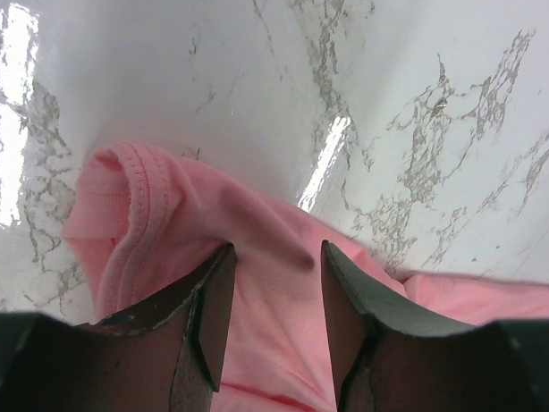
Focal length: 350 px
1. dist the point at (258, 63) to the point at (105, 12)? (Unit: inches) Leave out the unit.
1.9
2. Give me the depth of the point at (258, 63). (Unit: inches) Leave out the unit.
4.7
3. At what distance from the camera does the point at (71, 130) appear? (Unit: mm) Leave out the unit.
107
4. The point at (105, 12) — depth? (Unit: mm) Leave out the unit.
96
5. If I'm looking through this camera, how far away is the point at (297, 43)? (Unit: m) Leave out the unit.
0.120
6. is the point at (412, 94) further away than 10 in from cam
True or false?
False
